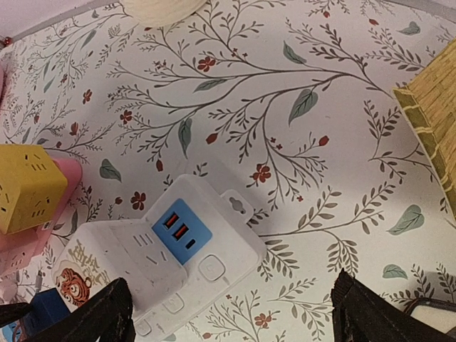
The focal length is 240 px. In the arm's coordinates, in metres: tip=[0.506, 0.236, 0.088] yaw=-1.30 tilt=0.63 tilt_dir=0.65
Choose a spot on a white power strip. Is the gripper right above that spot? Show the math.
White power strip: pixel (179, 256)
Where the gripper would land: (252, 266)
Error right in the picture ~ -0.049 m
Error up in the picture ~ 0.003 m
Picture right, in the arm's axes = (cos(yaw), sin(yaw)) = (cos(-1.30), sin(-1.30)) = (0.267, -0.964)
Picture up, in the arm's axes = (-sin(yaw), cos(yaw)) = (0.964, 0.267)
Move = error right * picture right + error up * picture up = -0.049 * (0.267, -0.964) + 0.003 * (0.964, 0.267) = (-0.010, 0.048) m
New position = tip + move = (0.506, 0.236) + (-0.010, 0.048) = (0.496, 0.284) m
Length of the move = sqrt((-0.010)**2 + 0.048**2) = 0.049 m
Lined up (within 0.02 m)? 0.049 >= 0.02, so no
